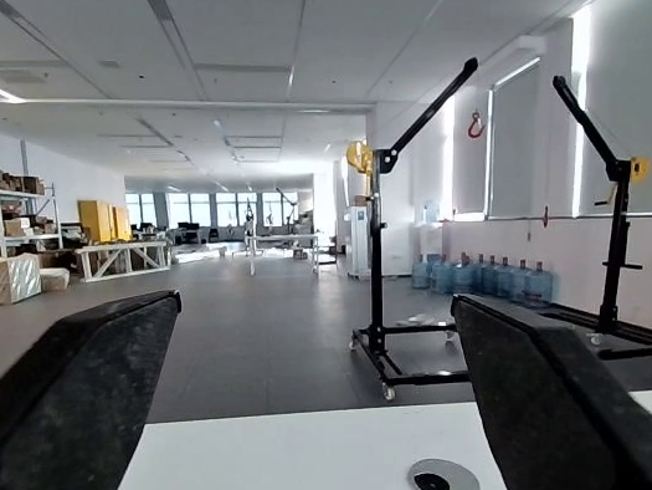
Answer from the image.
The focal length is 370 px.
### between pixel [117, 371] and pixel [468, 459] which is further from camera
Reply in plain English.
The farther one is pixel [468, 459].

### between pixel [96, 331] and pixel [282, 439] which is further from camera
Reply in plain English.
The farther one is pixel [282, 439].

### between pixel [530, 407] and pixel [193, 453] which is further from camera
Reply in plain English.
The farther one is pixel [193, 453].

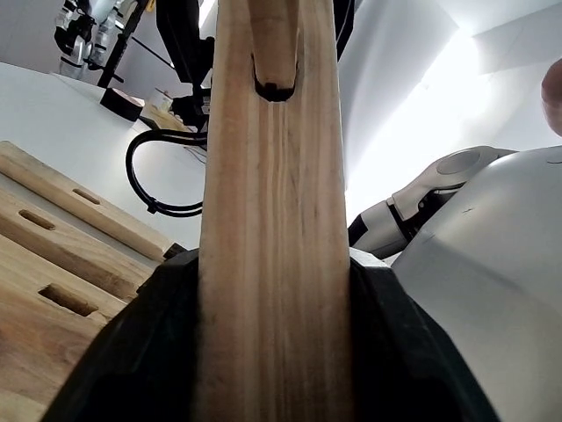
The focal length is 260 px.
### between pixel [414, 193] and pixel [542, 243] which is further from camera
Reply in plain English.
The farther one is pixel [414, 193].

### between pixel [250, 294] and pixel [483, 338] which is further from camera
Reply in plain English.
The farther one is pixel [483, 338].

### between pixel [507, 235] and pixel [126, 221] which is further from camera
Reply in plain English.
The farther one is pixel [126, 221].

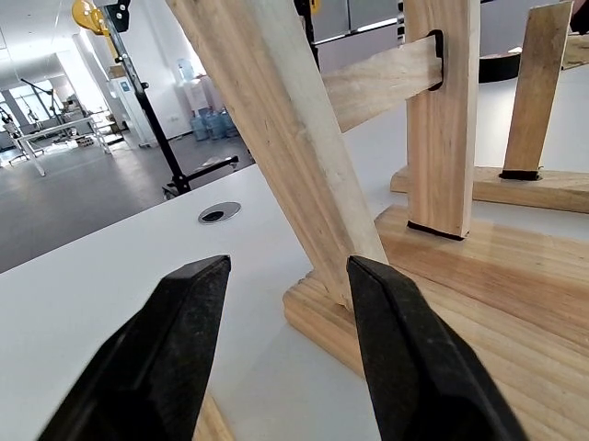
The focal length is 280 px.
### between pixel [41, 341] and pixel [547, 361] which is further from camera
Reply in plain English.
The farther one is pixel [41, 341].

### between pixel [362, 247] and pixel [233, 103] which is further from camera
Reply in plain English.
The farther one is pixel [362, 247].

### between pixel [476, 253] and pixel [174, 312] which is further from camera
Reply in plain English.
The farther one is pixel [476, 253].

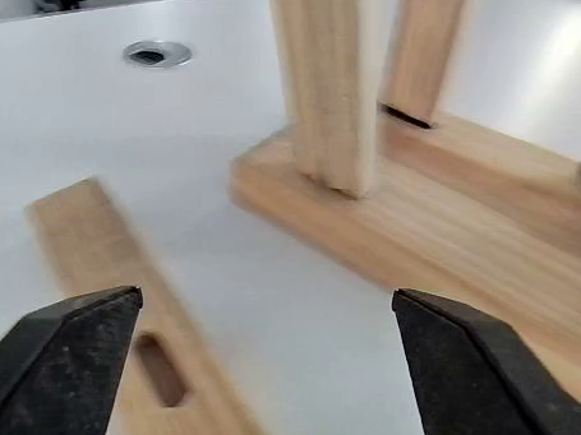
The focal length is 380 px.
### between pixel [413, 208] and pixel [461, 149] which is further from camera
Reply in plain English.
The farther one is pixel [461, 149].

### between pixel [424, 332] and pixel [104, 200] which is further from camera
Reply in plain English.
The farther one is pixel [104, 200].

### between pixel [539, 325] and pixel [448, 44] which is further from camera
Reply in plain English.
The farther one is pixel [448, 44].

